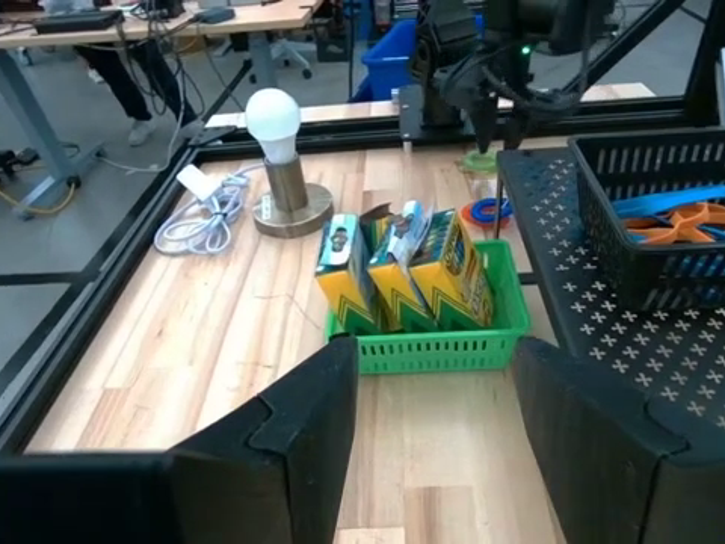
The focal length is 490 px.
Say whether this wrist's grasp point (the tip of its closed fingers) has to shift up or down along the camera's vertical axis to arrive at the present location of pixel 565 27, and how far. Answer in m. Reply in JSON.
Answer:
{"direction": "up", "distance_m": 0.240}

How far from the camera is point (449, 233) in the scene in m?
0.376

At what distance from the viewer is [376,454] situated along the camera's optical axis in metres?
0.350

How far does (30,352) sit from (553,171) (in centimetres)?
187.5

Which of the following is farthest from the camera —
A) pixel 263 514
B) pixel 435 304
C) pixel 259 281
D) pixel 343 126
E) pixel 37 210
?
pixel 37 210

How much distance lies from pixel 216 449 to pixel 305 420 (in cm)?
1.2

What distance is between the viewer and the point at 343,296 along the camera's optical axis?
368mm

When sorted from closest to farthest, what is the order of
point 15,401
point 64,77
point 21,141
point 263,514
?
1. point 263,514
2. point 15,401
3. point 21,141
4. point 64,77

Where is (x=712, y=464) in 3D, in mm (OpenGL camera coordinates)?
(39, -21, -51)

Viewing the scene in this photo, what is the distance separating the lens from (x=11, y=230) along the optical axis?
7.705ft

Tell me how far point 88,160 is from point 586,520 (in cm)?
316.5

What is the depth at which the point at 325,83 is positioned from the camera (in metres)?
3.047

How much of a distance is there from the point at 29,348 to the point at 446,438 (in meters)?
1.821

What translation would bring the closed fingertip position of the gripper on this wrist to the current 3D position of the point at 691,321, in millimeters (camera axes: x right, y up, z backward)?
(149, -5, -127)

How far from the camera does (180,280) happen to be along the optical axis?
537mm

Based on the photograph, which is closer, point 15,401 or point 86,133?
point 15,401

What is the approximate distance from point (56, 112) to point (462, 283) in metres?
3.989

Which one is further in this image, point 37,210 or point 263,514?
point 37,210

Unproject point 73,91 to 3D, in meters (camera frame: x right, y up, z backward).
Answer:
(-2.174, 1.360, -3.819)

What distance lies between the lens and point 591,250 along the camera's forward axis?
0.940 feet

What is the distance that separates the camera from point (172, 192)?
66.0 cm

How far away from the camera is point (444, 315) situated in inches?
14.92

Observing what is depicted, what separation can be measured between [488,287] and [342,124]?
0.435 meters

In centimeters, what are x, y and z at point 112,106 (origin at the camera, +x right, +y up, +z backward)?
(-171.6, 113.9, -347.7)

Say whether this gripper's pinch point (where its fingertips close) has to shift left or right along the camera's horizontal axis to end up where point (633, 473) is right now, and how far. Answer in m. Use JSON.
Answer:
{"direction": "right", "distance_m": 0.018}

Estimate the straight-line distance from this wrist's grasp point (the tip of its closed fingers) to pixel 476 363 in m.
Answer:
0.291

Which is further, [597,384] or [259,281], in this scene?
[259,281]
